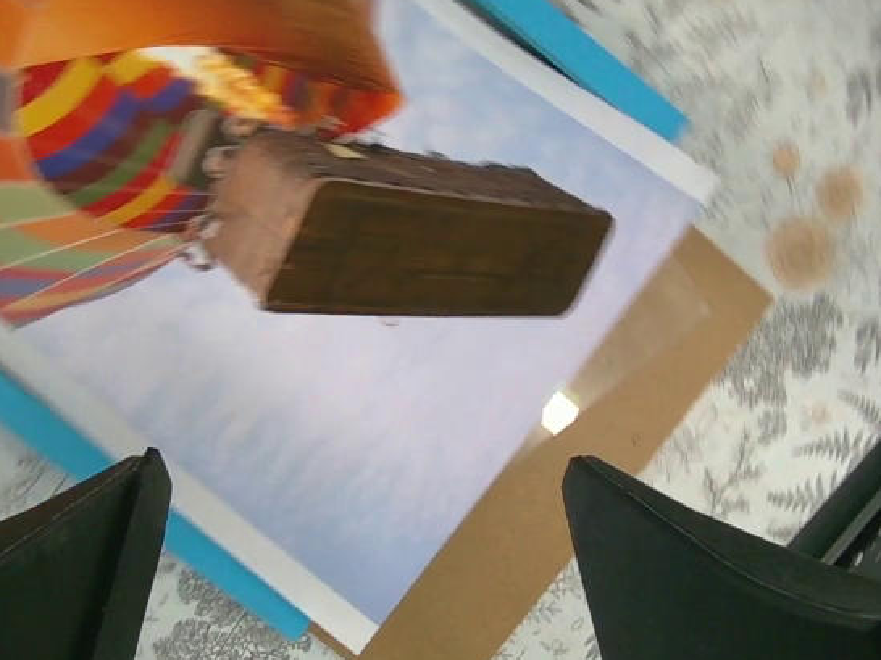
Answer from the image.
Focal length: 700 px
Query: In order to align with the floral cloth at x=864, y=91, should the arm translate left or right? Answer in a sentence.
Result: From the hand's current position, the floral cloth at x=864, y=91 is to the right.
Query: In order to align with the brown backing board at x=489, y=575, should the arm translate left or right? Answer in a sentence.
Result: From the hand's current position, the brown backing board at x=489, y=575 is to the right.
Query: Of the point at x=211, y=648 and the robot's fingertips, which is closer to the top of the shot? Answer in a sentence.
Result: The robot's fingertips are closer to the top edge than the point at x=211, y=648.
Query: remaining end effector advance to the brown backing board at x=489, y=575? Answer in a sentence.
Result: The approach-axis offset between the TCP and the brown backing board at x=489, y=575 is 3.1 in.
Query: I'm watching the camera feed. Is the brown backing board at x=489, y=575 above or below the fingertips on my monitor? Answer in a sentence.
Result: In the picture, the brown backing board at x=489, y=575 is below the fingertips.
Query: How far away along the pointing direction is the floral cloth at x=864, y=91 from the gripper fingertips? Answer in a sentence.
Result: In the pointing direction, the distance still to close between the jaws and the floral cloth at x=864, y=91 is 11.8 in.
